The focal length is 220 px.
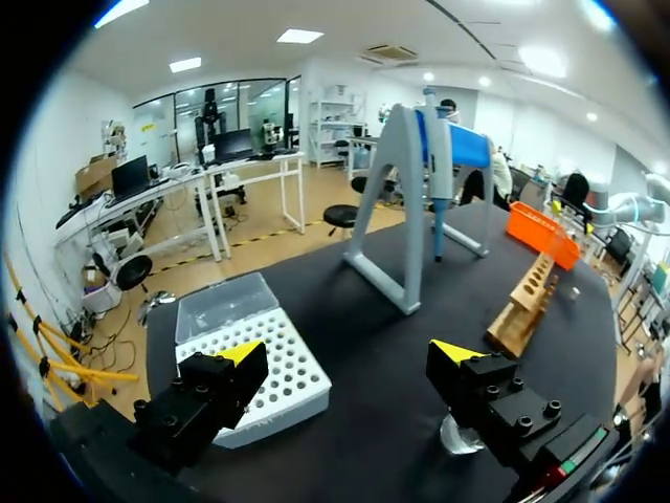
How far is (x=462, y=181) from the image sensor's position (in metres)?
0.449

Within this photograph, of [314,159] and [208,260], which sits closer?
[208,260]

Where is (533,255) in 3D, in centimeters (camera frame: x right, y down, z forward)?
(55.2, -2.2, 48.4)

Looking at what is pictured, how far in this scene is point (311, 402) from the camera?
0.556 ft

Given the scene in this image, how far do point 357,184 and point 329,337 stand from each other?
1.493m

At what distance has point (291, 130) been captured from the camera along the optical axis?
4.933 meters

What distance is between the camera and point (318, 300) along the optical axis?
0.329 m

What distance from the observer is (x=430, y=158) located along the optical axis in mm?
235

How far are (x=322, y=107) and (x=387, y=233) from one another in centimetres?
463.9

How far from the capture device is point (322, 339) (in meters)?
0.273

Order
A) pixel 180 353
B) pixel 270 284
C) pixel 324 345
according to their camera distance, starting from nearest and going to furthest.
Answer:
1. pixel 180 353
2. pixel 324 345
3. pixel 270 284

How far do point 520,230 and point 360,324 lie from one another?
616 millimetres

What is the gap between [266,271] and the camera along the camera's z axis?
0.373 metres

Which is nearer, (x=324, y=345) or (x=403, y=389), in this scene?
(x=403, y=389)

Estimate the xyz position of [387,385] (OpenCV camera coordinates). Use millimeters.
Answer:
(48, 140, 224)

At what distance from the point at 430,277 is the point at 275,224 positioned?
2.013m

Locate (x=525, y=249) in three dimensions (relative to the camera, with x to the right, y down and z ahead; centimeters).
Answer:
(53.1, -3.8, 50.3)

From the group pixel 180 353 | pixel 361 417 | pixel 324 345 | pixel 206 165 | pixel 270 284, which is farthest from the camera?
pixel 206 165

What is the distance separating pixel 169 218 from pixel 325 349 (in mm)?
3324

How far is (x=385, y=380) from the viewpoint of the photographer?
0.749ft

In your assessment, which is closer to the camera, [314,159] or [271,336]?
[271,336]

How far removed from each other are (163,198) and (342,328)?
172.98 inches

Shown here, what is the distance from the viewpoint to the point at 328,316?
0.304m
